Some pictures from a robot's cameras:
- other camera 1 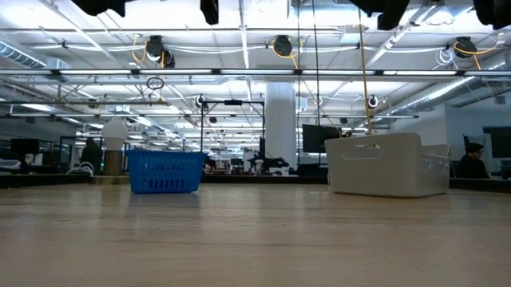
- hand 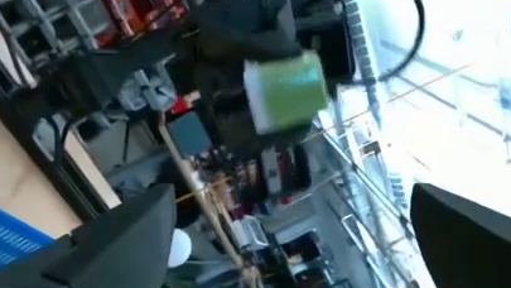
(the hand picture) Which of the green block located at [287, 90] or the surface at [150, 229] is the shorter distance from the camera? surface at [150, 229]
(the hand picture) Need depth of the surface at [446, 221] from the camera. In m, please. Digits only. 0.09
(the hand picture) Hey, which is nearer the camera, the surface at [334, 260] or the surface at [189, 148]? surface at [189, 148]
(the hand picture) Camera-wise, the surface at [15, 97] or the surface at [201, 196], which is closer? surface at [15, 97]
